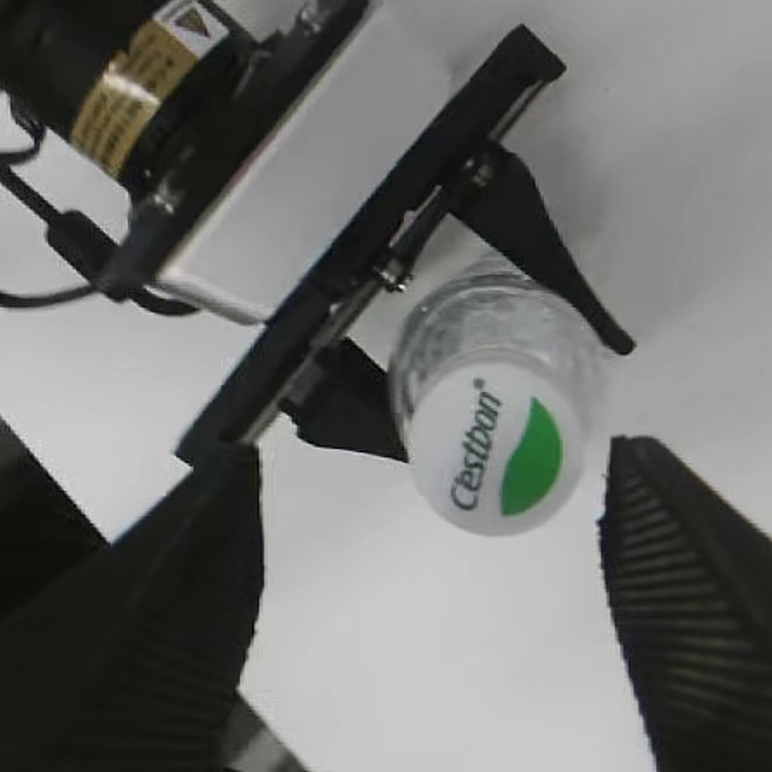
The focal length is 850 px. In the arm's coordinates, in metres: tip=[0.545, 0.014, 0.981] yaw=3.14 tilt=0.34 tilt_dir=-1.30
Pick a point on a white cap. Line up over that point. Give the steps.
White cap: at (494, 434)
Where the gripper would land: (449, 457)
Error right in the picture: about 0.007 m
Error up in the picture: about 0.004 m
Picture right, in the arm's axes = (cos(yaw), sin(yaw)) = (cos(3.14), sin(3.14)) = (-1.000, 0.002)
Picture up, in the arm's axes = (-sin(yaw), cos(yaw)) = (-0.002, -1.000)
Move = error right * picture right + error up * picture up = 0.007 * (-1.000, 0.002) + 0.004 * (-0.002, -1.000) = (-0.007, -0.004) m
Goal = tip + move = (0.545, 0.014) + (-0.007, -0.004) = (0.538, 0.010) m
Distance to move = sqrt((-0.007)^2 + (-0.004)^2) = 0.008 m
Lined up before the move (within 0.02 m)? 0.008 < 0.02, so yes
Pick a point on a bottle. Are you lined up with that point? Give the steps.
Bottle: at (498, 361)
Where the gripper would land: (449, 457)
Error right in the picture: about 0.008 m
Error up in the picture: about 0.016 m
Picture right, in the arm's axes = (cos(yaw), sin(yaw)) = (cos(3.14), sin(3.14)) = (-1.000, 0.002)
Picture up, in the arm's axes = (-sin(yaw), cos(yaw)) = (-0.002, -1.000)
Move = error right * picture right + error up * picture up = 0.008 * (-1.000, 0.002) + 0.016 * (-0.002, -1.000) = (-0.008, -0.016) m
Goal = tip + move = (0.545, 0.014) + (-0.008, -0.016) = (0.537, -0.002) m
Distance to move = sqrt((-0.008)^2 + (-0.016)^2) = 0.018 m
Lined up (within 0.02 m)? 0.018 < 0.02, so yes
